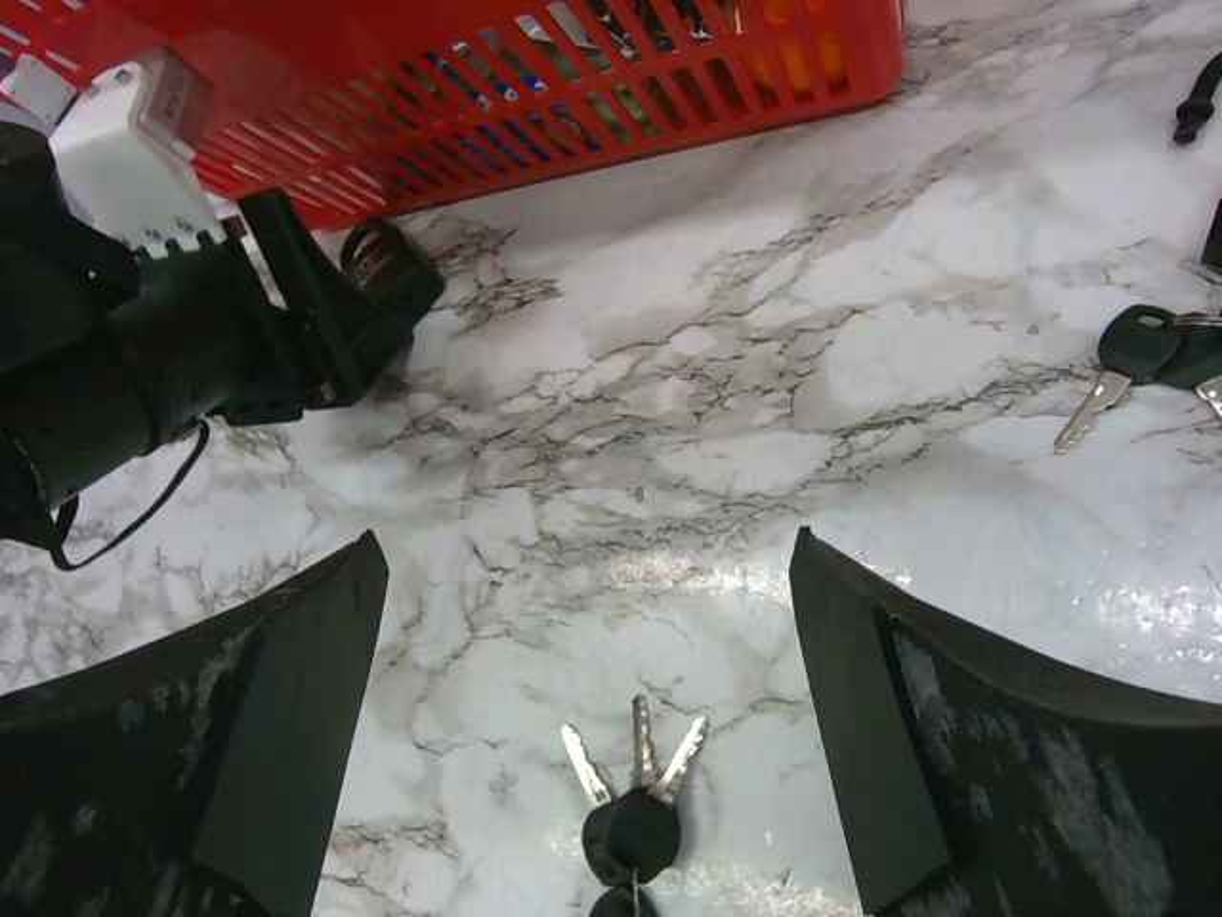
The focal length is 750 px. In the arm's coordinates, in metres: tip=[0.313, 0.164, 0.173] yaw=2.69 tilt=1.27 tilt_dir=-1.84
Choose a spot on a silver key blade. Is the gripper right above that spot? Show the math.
Silver key blade: at (1110, 386)
Where the gripper would land: (810, 639)
Offset right in the image ~ 0.110 m
Offset up in the image ~ 0.075 m
Image right, in the arm's axes = (cos(yaw), sin(yaw)) = (cos(2.69), sin(2.69)) = (-0.900, 0.436)
Image up, in the arm's axes = (-sin(yaw), cos(yaw)) = (-0.436, -0.900)
Move = offset right * image right + offset up * image up = 0.110 * (-0.900, 0.436) + 0.075 * (-0.436, -0.900) = (-0.132, -0.020) m
Goal = tip + move = (0.313, 0.164) + (-0.132, -0.020) = (0.181, 0.144) m
Distance to move = sqrt((-0.132)**2 + (-0.020)**2) = 0.134 m
Lined up (within 0.02 m)? 0.134 >= 0.02, so no
